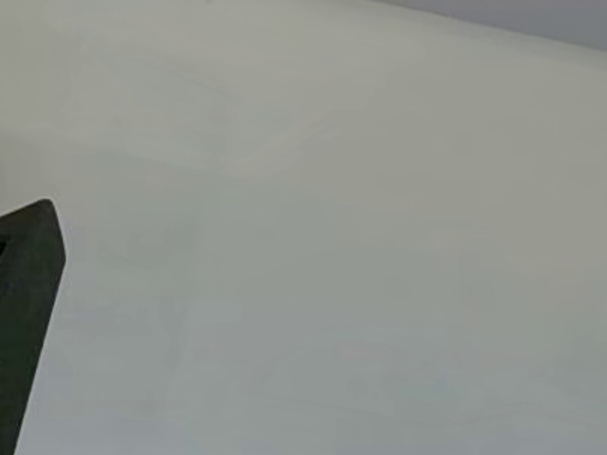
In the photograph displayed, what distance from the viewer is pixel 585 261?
0.478 metres

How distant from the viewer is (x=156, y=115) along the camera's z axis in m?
0.523

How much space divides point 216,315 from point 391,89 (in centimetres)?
25.1

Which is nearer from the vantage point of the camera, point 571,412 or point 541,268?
point 571,412

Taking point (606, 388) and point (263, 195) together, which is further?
point (263, 195)

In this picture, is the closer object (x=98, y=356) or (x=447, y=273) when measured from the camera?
(x=98, y=356)

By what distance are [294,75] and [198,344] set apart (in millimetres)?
254

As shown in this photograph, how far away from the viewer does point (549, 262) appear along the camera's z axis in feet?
1.551

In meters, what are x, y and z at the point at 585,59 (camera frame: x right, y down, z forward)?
(0.204, -0.121, 0.697)

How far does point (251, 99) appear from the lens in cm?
55.7

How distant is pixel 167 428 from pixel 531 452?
13.8 centimetres

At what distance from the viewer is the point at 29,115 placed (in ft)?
1.651

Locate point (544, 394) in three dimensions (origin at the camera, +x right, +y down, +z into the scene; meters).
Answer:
(0.100, 0.069, 0.393)

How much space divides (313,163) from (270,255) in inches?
3.50

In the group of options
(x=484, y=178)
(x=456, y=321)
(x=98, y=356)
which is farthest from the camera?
(x=484, y=178)

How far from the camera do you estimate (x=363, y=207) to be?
0.485 m

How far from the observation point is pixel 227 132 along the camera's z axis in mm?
524

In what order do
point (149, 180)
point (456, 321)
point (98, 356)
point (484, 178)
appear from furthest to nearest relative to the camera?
point (484, 178) > point (149, 180) > point (456, 321) > point (98, 356)

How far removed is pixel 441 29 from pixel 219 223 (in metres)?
0.313

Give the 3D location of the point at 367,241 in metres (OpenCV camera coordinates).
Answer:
(0.031, 0.007, 0.461)

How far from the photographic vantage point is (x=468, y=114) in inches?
23.26

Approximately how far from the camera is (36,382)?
0.352 m

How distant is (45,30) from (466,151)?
0.258 metres
